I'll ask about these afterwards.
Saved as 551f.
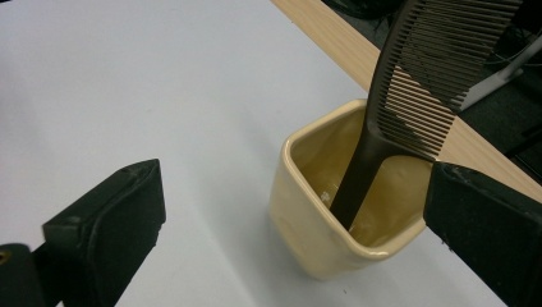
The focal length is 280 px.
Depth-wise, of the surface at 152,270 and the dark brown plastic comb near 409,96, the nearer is the dark brown plastic comb near 409,96.
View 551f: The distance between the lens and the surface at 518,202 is 0.066 metres.
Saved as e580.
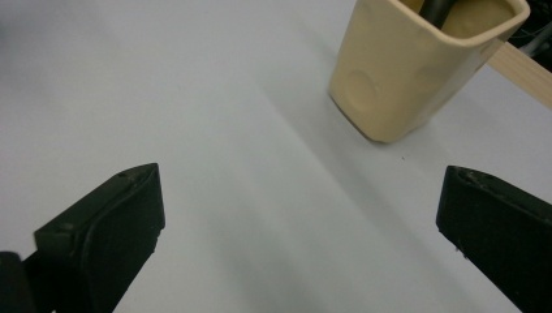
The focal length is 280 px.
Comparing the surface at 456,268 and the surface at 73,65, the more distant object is the surface at 73,65.
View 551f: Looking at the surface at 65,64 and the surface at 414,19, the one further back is the surface at 65,64.
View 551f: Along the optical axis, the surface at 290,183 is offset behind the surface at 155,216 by 0.072 metres.
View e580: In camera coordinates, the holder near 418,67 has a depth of 0.167 metres.
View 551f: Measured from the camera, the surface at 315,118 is 0.307 metres away.
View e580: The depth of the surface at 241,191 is 0.216 metres.
